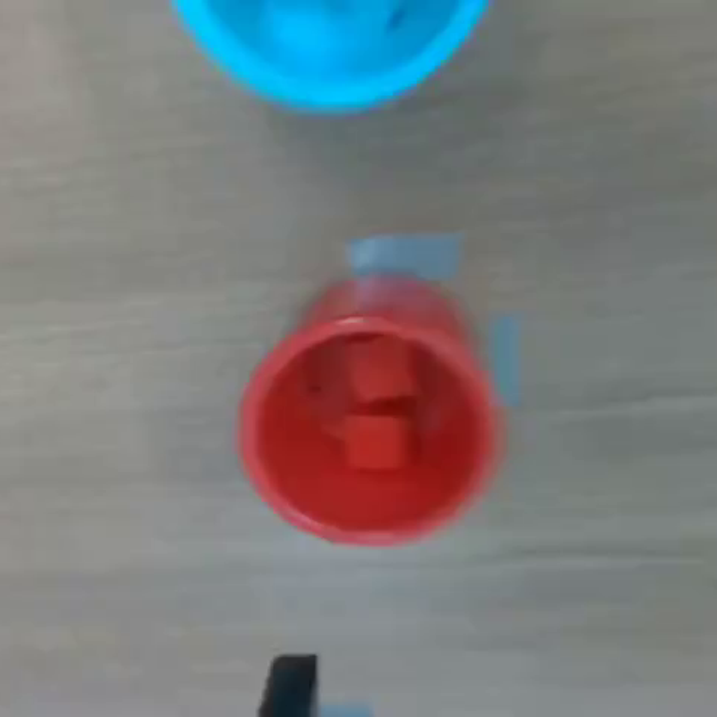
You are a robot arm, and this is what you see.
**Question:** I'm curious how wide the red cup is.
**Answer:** 3.7 inches

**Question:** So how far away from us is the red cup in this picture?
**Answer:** 15.0 inches

